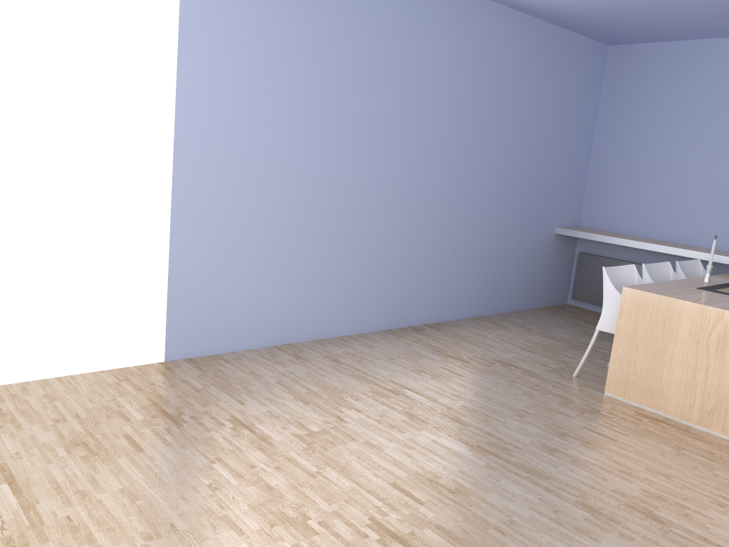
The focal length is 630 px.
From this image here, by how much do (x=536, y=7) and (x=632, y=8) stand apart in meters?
0.74

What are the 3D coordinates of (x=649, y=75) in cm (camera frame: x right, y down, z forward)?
(275, -192, 610)

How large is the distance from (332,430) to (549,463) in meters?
1.07

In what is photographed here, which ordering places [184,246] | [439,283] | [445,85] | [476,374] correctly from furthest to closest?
[439,283]
[445,85]
[476,374]
[184,246]

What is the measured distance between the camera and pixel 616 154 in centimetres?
638

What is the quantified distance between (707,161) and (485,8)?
2.50 metres

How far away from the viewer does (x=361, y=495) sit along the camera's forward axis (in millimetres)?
2589

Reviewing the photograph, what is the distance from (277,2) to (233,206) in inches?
50.5

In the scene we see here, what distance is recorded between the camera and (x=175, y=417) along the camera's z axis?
3.14m

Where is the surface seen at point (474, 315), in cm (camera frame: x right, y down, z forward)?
(102, 39, 584)

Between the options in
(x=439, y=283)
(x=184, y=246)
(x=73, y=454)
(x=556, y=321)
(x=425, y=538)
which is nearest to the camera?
(x=425, y=538)

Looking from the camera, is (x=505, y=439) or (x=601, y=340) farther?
(x=601, y=340)

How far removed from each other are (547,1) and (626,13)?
0.69m

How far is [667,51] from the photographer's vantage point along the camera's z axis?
19.6 ft

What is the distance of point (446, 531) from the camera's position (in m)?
2.39

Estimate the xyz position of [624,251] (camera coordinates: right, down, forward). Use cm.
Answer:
(263, -23, 637)

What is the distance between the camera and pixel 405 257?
5.09 m

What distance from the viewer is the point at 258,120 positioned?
3.98m

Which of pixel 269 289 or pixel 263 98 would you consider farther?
pixel 269 289

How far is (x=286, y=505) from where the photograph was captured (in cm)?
246

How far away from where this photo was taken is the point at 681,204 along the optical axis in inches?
233

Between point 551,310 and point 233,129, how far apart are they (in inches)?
156

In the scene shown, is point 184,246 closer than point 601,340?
Yes
